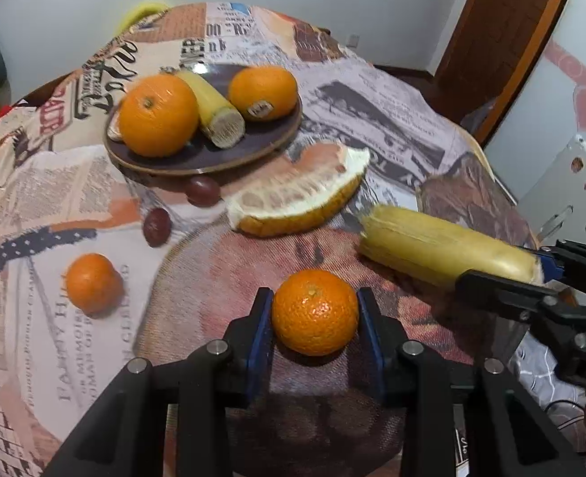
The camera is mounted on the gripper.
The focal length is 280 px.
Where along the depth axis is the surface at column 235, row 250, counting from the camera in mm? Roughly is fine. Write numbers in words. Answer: one hundred sixty-one millimetres
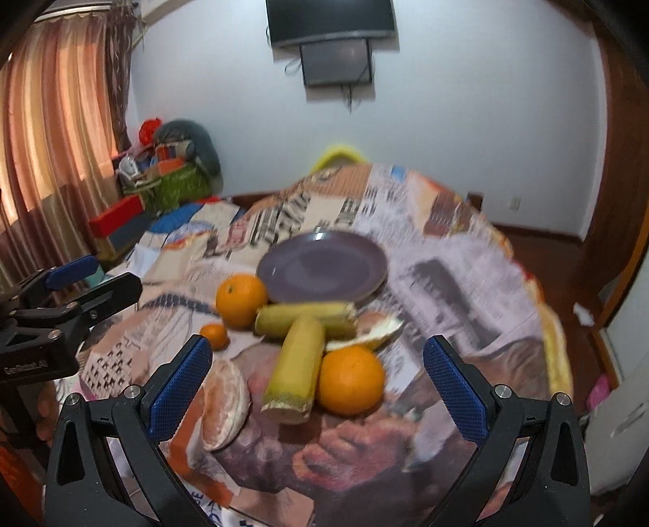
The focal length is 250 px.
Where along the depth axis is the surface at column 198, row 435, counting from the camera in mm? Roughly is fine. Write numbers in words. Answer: one hundred seventy-four millimetres
